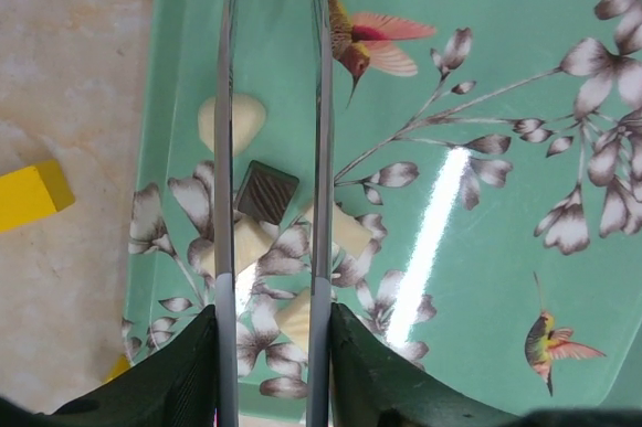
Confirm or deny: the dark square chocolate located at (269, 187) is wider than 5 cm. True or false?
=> false
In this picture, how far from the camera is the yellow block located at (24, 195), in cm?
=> 22.7 cm
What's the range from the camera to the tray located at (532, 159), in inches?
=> 9.7 in
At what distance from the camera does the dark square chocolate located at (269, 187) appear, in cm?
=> 23.4 cm
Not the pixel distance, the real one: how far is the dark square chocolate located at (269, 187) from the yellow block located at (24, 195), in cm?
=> 11.7 cm
